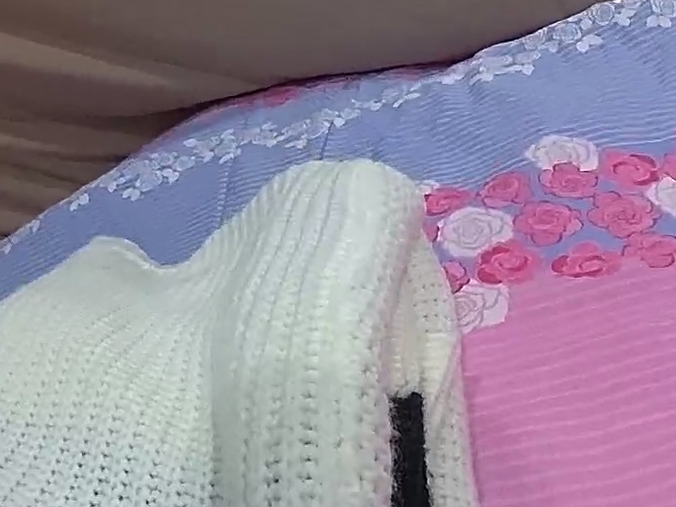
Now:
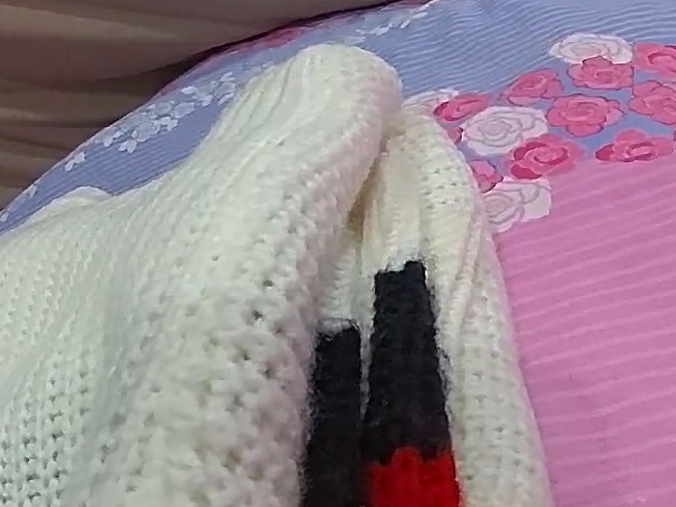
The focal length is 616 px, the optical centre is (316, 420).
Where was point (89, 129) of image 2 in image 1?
[87, 166]
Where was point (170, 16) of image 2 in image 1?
[176, 66]
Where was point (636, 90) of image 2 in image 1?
[597, 200]
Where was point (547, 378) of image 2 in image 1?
[491, 468]
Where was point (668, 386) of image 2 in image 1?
[588, 481]
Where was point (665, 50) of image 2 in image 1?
[629, 159]
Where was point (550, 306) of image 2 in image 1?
[502, 406]
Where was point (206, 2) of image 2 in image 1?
[211, 56]
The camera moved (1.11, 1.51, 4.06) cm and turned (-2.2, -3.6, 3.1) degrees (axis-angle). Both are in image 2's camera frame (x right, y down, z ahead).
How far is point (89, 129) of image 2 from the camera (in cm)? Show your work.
Same point in image 1: (87, 166)
Lens distortion: too large to triangulate
Depth by eye ≈ 57.7 cm
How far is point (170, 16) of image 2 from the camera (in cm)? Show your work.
Same point in image 1: (176, 66)
Lens distortion: too large to triangulate
Depth by eye ≈ 43.7 cm
